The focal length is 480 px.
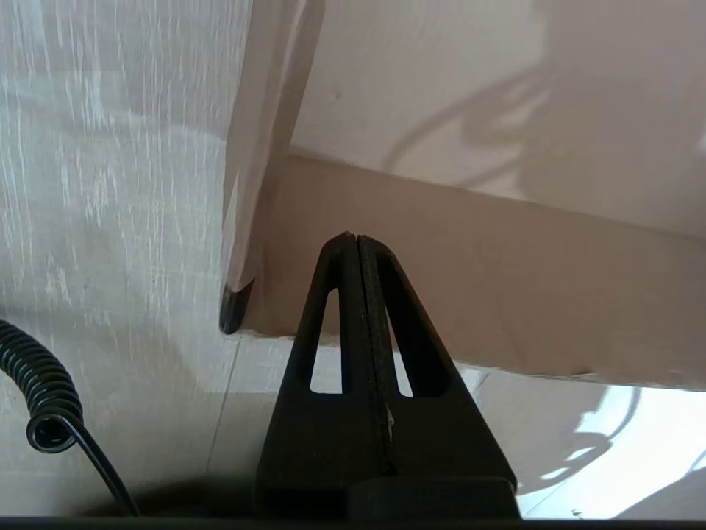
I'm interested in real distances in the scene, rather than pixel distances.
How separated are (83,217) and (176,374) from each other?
0.457 ft

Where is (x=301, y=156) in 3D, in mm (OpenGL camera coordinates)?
(-26, 54, -235)

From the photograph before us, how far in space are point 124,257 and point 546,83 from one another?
23.6cm

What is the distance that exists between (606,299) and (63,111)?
25.4 cm

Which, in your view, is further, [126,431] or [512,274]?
[126,431]

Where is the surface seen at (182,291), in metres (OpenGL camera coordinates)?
(-0.104, -0.016, -0.282)

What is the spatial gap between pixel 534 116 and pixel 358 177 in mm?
93

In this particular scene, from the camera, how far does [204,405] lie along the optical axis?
1.174 ft

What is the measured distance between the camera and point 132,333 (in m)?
0.298

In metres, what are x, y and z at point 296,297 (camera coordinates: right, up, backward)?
(-0.019, -0.010, -0.156)

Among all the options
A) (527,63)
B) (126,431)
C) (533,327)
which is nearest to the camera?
(533,327)

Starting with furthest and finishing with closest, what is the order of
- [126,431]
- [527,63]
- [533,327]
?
1. [126,431]
2. [527,63]
3. [533,327]

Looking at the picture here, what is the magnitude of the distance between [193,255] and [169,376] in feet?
0.374

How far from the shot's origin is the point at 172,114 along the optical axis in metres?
0.211

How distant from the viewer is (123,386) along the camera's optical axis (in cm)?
32.9

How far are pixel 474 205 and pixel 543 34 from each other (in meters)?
0.082

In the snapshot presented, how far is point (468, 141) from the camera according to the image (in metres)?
0.249

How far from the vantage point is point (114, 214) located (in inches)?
9.42

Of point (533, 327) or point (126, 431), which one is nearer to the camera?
point (533, 327)

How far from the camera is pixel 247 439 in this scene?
1.300 ft

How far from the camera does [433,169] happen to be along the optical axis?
25.5 centimetres

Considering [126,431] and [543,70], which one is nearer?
[543,70]

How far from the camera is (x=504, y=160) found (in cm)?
25.9
